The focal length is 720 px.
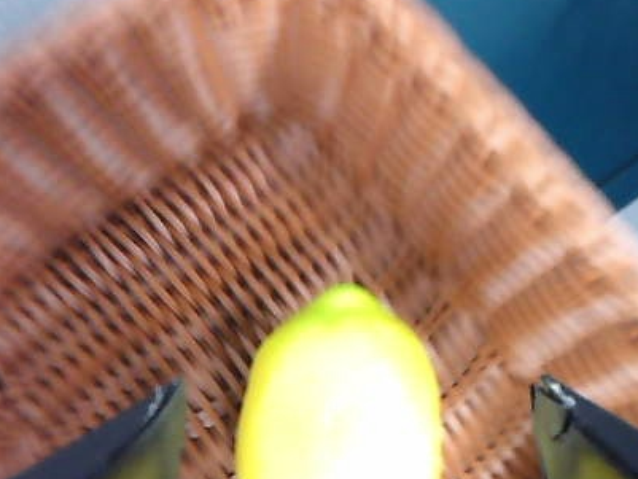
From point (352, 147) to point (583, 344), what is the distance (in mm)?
98

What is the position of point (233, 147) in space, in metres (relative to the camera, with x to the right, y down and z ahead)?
(-0.030, -0.033, 0.260)

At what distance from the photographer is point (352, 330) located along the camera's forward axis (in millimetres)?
186

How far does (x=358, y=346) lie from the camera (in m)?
0.184

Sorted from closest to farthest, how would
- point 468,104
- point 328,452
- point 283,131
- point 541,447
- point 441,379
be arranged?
point 541,447
point 328,452
point 468,104
point 441,379
point 283,131

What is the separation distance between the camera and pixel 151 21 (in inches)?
8.66

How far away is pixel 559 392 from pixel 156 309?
0.155 meters

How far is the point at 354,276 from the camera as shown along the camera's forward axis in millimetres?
245

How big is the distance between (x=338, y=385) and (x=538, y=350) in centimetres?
7.2

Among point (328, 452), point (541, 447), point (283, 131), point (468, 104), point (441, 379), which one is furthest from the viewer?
point (283, 131)

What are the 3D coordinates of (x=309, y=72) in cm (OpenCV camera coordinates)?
(-0.3, -5.5, 24.2)

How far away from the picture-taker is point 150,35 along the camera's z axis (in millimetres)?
223

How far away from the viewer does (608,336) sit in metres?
0.194

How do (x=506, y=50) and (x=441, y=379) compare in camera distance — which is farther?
(x=506, y=50)

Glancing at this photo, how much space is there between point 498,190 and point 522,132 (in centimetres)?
1.7

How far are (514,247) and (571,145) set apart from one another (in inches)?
2.86

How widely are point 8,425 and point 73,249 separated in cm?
6.1

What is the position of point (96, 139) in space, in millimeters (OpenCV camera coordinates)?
(-71, -32, 237)

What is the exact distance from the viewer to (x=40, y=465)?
99 mm

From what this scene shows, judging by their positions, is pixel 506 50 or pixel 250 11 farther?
pixel 506 50

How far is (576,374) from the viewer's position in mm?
210

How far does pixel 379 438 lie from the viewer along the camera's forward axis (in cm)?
18.0
